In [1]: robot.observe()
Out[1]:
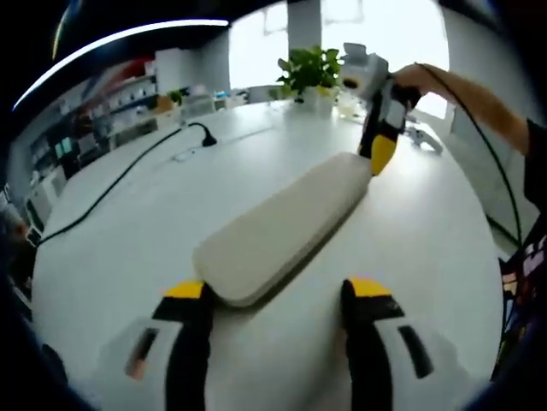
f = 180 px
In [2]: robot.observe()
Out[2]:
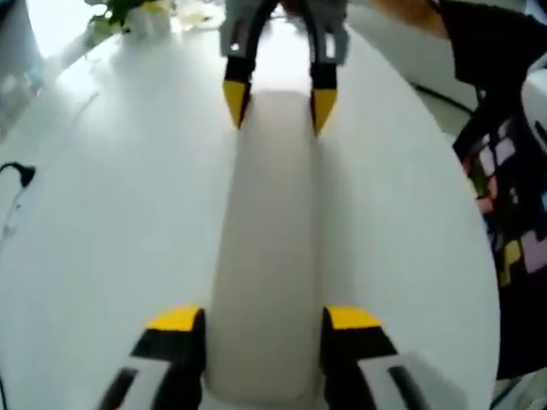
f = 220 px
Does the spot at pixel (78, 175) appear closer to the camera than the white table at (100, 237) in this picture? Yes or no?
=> no
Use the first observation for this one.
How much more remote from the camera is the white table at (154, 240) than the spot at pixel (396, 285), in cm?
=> 4.1cm
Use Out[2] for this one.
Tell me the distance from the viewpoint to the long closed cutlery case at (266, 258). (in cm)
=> 10.1cm
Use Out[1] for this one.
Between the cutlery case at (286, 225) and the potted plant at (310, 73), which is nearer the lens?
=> the cutlery case
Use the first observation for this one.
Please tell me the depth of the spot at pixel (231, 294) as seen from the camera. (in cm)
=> 8.6cm
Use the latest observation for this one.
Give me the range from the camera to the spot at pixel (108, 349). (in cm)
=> 9.4cm
